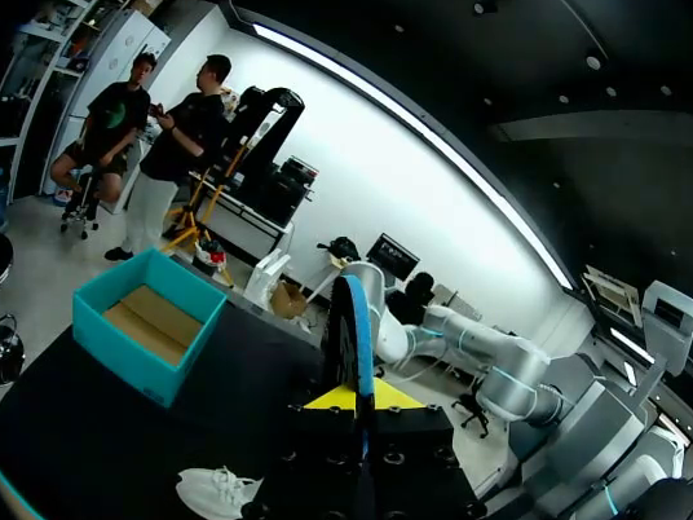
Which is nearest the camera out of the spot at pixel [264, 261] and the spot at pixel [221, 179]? the spot at pixel [221, 179]
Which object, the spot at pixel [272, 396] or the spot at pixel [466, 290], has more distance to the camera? the spot at pixel [466, 290]
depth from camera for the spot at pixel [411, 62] approximately 7.9 feet
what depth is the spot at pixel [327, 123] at approximately 9.4 feet
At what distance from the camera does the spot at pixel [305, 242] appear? approximately 10.6 feet
